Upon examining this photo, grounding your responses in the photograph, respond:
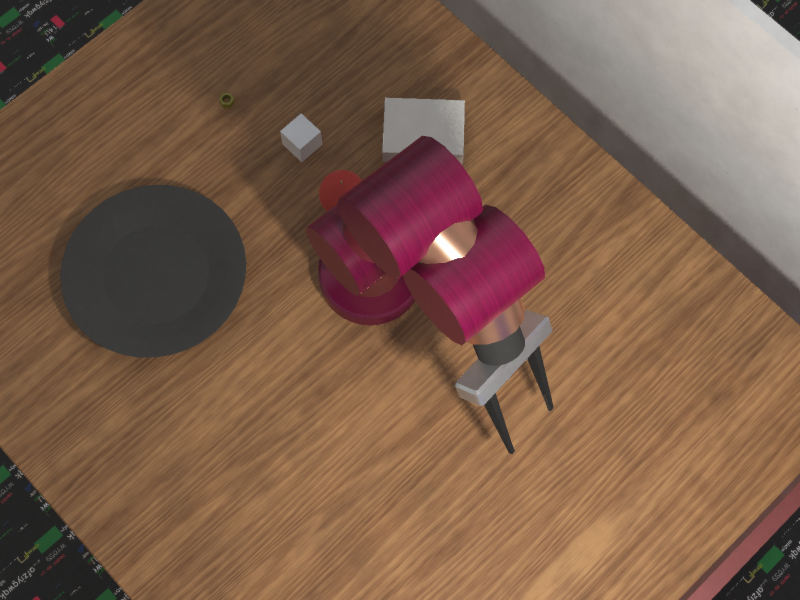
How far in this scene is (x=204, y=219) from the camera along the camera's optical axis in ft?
5.865

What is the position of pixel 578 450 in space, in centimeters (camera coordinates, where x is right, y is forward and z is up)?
(23.9, 168.9, -20.2)

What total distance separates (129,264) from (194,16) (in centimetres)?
41.3

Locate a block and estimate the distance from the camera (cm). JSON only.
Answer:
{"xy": [301, 137], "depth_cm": 180.1}

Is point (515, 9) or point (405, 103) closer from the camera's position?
point (405, 103)

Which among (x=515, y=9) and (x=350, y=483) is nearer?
(x=350, y=483)

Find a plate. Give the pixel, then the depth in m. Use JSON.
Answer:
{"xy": [153, 271], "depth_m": 1.771}

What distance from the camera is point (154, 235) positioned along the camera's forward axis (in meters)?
1.789

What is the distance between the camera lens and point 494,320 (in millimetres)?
1415

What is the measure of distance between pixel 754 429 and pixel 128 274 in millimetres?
888

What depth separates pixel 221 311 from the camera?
1.736 m

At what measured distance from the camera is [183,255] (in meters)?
1.779

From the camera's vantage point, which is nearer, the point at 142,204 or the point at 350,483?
the point at 350,483

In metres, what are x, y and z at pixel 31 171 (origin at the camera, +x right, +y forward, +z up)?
(-0.535, 1.828, 0.186)

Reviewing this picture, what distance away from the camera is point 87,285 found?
1.757 metres

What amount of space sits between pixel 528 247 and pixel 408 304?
1.234ft

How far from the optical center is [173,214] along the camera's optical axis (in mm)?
1795

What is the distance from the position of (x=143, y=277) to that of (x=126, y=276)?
0.024m

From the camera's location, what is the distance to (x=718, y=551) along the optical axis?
1.643m
